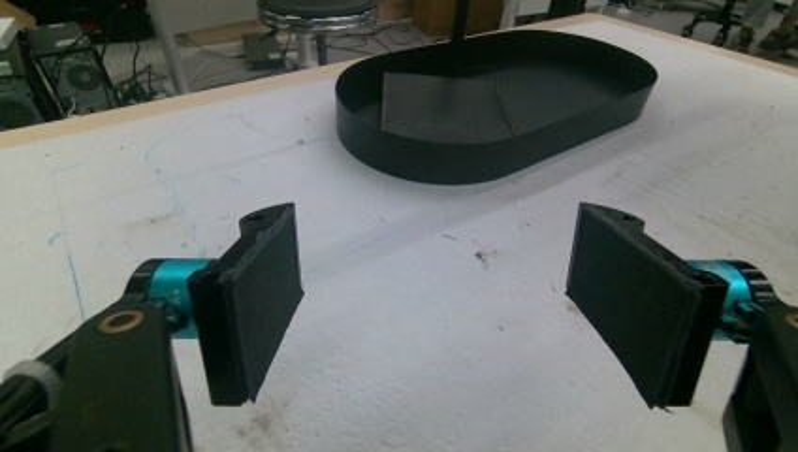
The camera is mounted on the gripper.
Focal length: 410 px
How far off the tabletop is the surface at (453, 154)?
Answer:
Roughly 2.4 centimetres.
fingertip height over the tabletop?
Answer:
Roughly 7.2 centimetres.
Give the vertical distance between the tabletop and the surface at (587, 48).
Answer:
Roughly 2.4 centimetres.
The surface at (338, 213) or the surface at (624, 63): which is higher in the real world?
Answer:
The surface at (624, 63).
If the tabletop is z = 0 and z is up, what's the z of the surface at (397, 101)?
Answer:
Roughly 1.7 centimetres.
